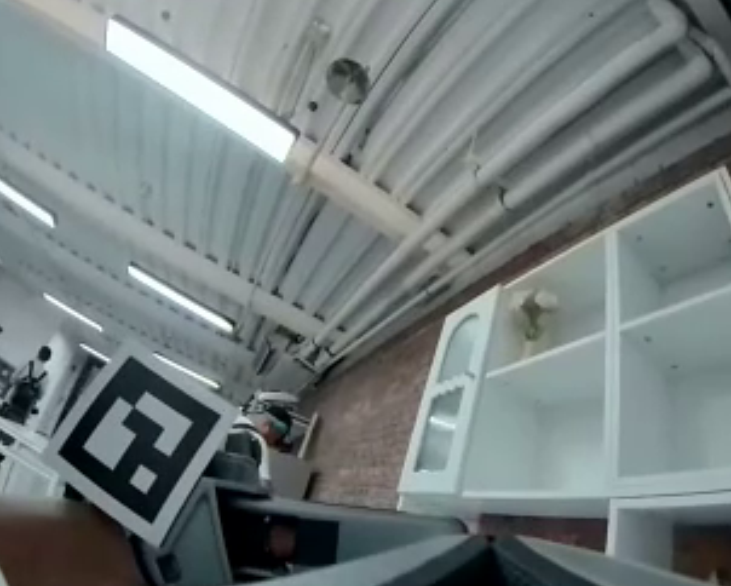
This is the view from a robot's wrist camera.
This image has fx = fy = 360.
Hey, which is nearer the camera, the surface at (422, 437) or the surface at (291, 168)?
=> the surface at (422, 437)
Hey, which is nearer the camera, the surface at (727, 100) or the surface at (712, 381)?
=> the surface at (712, 381)
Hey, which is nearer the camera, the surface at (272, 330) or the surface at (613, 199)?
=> the surface at (613, 199)
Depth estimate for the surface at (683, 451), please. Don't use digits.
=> fifty-one centimetres
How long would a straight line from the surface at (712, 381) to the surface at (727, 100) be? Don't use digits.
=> one hundred four centimetres
